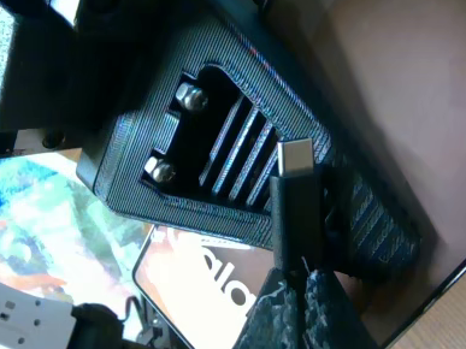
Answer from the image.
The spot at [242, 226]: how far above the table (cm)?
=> 24.7 cm
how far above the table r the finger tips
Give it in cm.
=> 23.2 cm
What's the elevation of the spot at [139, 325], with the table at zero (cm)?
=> 5.2 cm
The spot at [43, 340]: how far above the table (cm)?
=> 19.1 cm
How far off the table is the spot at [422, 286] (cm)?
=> 21.4 cm
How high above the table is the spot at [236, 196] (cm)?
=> 25.1 cm
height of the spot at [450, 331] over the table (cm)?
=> 0.0 cm
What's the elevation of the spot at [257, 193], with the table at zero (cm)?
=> 24.9 cm
